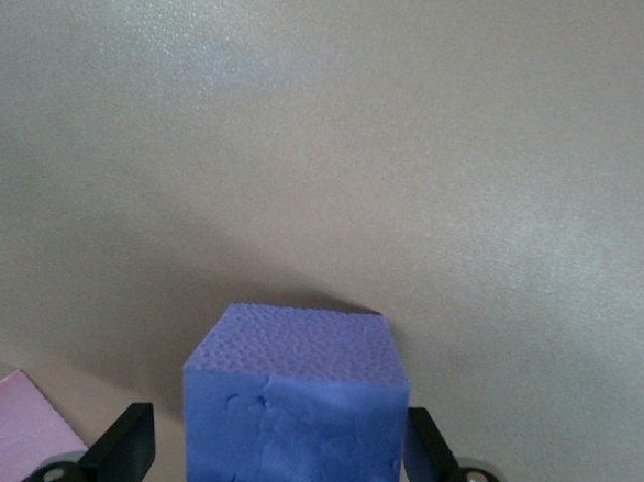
Assuming identical actual sizes, which would cover fewer pixels: the pink block at (x=9, y=428) or the purple block at (x=297, y=392)?

the pink block

Which side should I shove the pink block at (x=9, y=428) from, right or left, so it slides out of the frame across the closer side edge?

right

Suppose the frame were flipped horizontally; would the pink block at (x=9, y=428) then be rightward of the purple block at (x=297, y=392)?

yes

